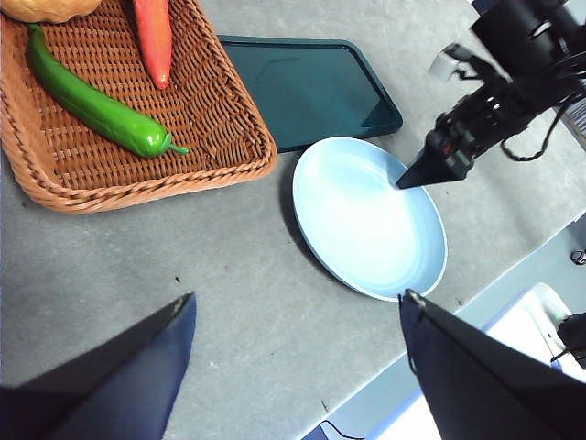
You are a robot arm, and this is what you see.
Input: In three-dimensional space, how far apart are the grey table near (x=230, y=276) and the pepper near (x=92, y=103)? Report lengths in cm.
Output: The distance is about 17.6 cm.
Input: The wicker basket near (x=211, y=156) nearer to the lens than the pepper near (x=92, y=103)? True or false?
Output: False.
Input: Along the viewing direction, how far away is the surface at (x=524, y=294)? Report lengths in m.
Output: The depth is 0.546 m.
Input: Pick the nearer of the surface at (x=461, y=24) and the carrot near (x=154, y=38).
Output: The carrot near (x=154, y=38) is closest.
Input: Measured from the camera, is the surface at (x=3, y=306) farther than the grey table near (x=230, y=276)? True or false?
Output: False.
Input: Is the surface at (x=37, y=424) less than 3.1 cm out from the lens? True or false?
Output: False.
